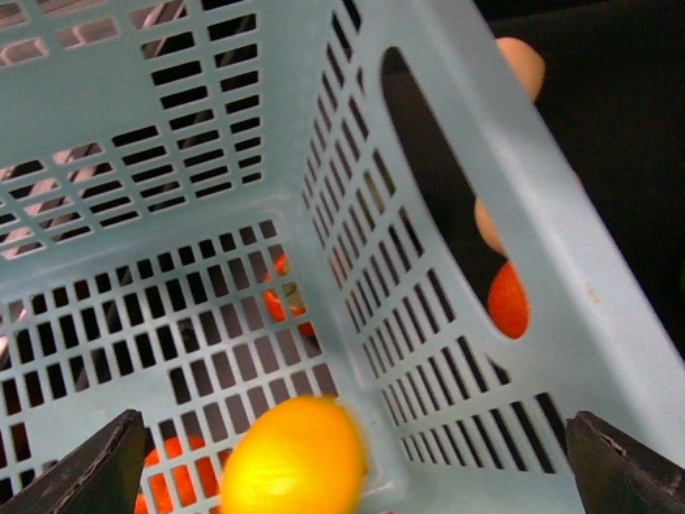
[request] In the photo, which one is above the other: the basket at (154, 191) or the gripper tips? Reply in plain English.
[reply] In the photo, the basket at (154, 191) is above the gripper tips.
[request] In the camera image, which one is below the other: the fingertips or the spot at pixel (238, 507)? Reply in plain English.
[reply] In the camera image, the spot at pixel (238, 507) is below the fingertips.
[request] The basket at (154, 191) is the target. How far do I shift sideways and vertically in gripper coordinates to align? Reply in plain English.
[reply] Go 10.0 cm to the left and 2.0 cm down.
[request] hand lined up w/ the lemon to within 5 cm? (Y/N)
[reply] N
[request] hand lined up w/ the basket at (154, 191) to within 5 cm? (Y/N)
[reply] N
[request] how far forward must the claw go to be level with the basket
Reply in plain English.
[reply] Approximately 22.5 cm.
